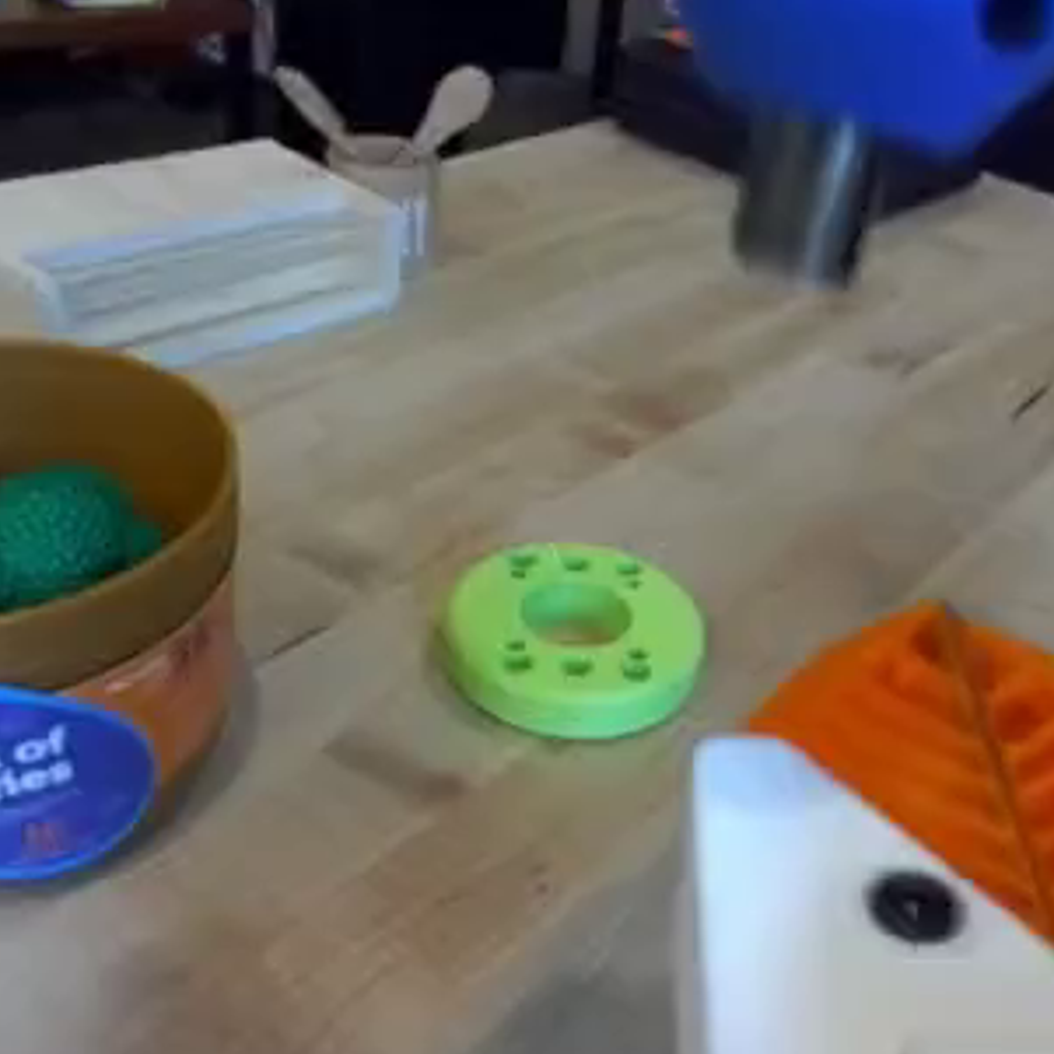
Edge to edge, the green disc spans 87 mm.
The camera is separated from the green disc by 450 mm.
